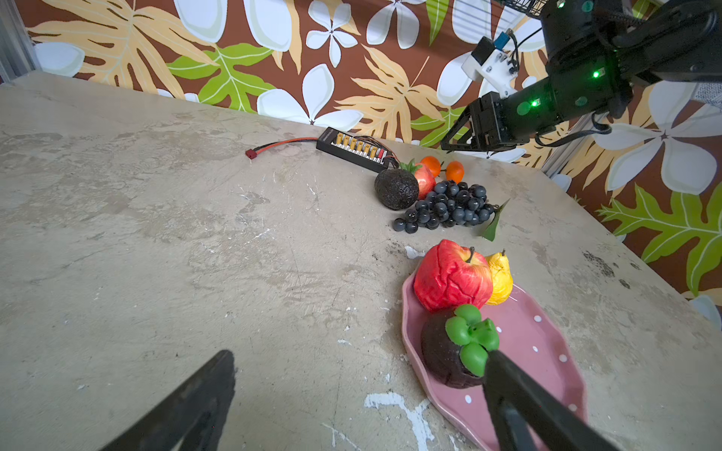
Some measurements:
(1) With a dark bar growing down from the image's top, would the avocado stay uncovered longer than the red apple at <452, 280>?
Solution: No.
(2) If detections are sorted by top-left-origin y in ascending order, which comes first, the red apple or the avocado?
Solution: The avocado.
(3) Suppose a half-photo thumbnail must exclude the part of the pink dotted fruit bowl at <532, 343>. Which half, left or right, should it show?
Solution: Left.
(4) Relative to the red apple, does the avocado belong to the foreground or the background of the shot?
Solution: The background.
